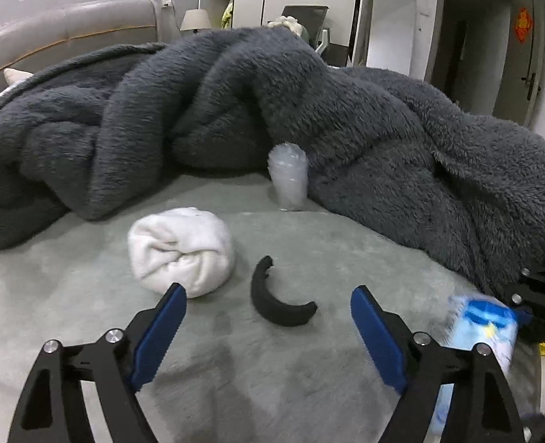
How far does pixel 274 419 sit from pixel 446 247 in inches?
7.52

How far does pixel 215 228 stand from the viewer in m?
0.155

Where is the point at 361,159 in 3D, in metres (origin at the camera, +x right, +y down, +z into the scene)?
(0.084, -0.058, 0.214)

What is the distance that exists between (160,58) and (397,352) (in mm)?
275

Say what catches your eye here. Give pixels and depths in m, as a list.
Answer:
- bed [69,316]: 0.121 m

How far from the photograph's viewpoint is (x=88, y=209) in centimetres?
18.9

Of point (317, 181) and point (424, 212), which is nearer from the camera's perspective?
point (424, 212)

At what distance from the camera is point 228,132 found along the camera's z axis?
0.211 meters

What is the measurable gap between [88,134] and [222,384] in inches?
10.11

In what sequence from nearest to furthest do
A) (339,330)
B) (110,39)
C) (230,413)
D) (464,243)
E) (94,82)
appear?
(230,413) → (339,330) → (464,243) → (94,82) → (110,39)

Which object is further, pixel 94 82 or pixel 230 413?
pixel 94 82

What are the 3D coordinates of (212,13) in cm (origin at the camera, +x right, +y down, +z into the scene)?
(-56.6, -200.2, 167.9)

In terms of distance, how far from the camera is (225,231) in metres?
0.161

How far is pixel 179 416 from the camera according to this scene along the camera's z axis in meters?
0.092

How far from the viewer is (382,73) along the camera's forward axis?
0.279m

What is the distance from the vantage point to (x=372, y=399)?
10.7cm

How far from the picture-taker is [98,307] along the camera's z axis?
13.4 centimetres

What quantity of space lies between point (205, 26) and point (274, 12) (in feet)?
2.060
